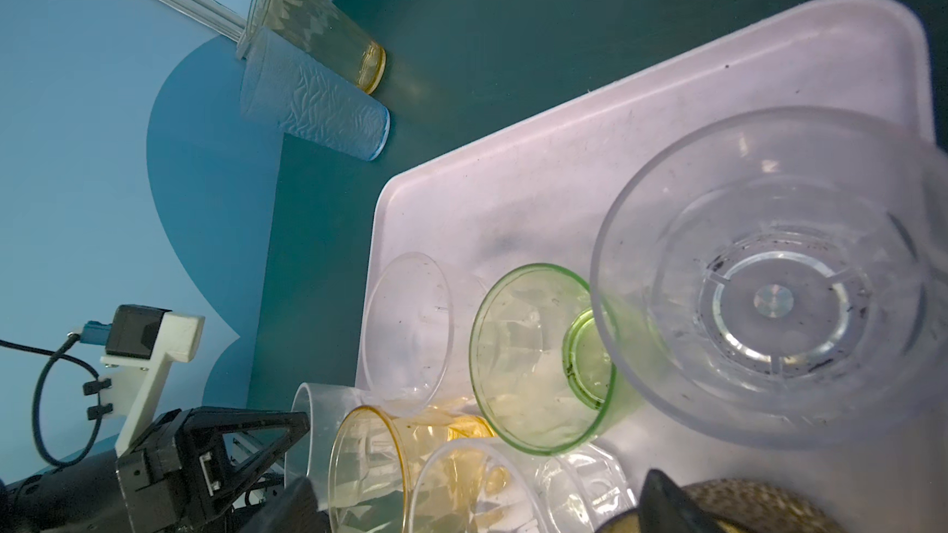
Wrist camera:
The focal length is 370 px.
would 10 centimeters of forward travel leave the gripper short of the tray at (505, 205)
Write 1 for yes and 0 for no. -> 1
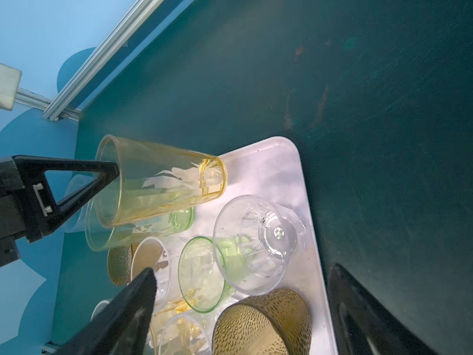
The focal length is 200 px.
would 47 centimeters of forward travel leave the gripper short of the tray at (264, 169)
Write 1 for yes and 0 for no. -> 0
